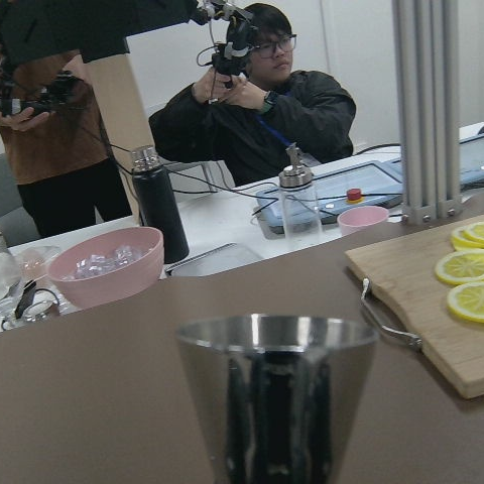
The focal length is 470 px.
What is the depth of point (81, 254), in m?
0.85
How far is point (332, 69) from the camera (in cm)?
247.0
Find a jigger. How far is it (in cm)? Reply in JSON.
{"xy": [276, 382], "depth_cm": 16.6}
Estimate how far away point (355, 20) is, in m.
2.40
